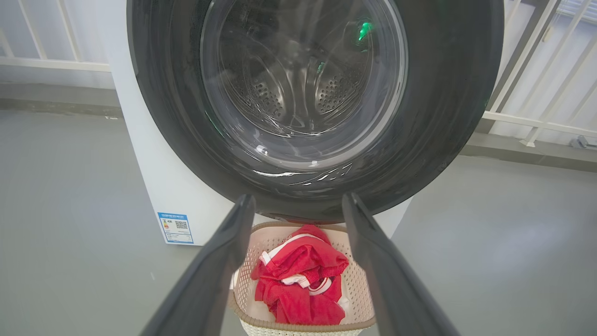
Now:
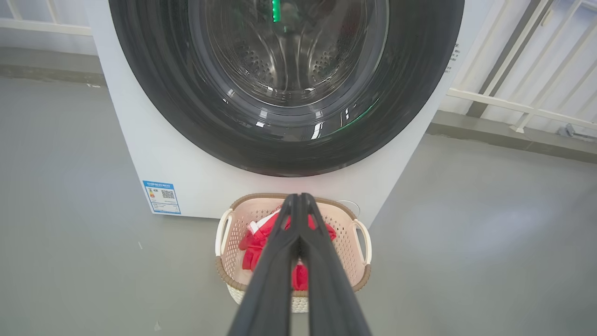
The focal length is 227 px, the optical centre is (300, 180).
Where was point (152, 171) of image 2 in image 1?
[167, 204]
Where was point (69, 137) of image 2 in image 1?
[87, 168]
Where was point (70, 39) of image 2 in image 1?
[90, 75]
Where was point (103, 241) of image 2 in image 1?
[118, 272]
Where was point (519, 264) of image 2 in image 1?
[542, 287]
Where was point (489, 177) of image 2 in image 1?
[503, 194]
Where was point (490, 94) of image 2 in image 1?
[497, 110]
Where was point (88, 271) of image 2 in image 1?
[103, 303]
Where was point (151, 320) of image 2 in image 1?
out of view
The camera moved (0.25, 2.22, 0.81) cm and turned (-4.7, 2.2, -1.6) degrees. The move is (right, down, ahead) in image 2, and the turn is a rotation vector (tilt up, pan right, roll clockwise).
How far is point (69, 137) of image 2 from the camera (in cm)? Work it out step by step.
In image 1: (87, 168)
Lens distortion: too large to triangulate
Depth by eye ≈ 79.3 cm
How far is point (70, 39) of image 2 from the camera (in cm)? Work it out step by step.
In image 1: (90, 75)
Lens distortion: too large to triangulate
Depth by eye ≈ 114.3 cm
